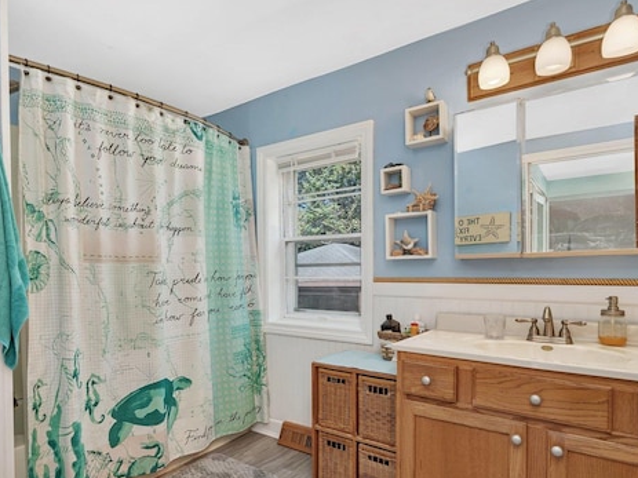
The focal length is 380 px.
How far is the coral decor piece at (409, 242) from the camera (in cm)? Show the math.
Edge pixels: (390, 251), (427, 251)
Physical size: about 21.1 cm
Size in the image = 427 - 390 = 37 px
Distance from the camera = focal length * physical size / size in the image = 380 * 21.1 / 37 = 216.7 cm
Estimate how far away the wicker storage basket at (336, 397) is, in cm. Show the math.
Edge pixels: (336, 370), (335, 430)
Physical size: about 32.3 cm
Size in the image = sqrt((336 - 335)^2 + (430 - 370)^2) = 60 px
Distance from the camera = focal length * physical size / size in the image = 380 * 32.3 / 60 = 204.6 cm
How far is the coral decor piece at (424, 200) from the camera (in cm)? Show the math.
Edge pixels: (407, 205), (436, 204)
Physical size: about 15.7 cm
Size in the image = sqrt((436 - 407)^2 + (205 - 204)^2) = 29 px
Distance from the camera = focal length * physical size / size in the image = 380 * 15.7 / 29 = 205.7 cm
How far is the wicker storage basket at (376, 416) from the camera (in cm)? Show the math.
Edge pixels: (376, 377), (376, 442)
Physical size: about 32.4 cm
Size in the image = 442 - 377 = 65 px
Distance from the camera = focal length * physical size / size in the image = 380 * 32.4 / 65 = 189.4 cm
